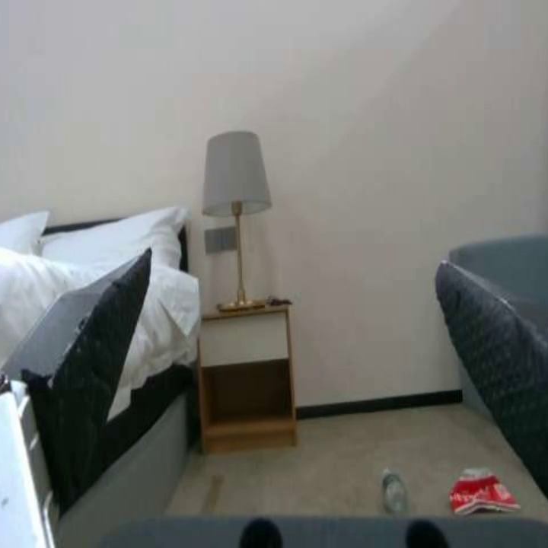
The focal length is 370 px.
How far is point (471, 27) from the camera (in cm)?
192.4
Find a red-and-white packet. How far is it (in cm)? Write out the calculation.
Location: (482, 491)
Edge pixels: (449, 493), (507, 488)
Apparent size = sqrt((507 - 449)**2 + (493 - 488)**2) = 58 px
Real size ~ 15.1 cm
Depth = focal length * real size / apparent size = 370 * 15.1 / 58 = 96.3 cm
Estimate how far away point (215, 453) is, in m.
1.557
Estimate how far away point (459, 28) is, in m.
1.926
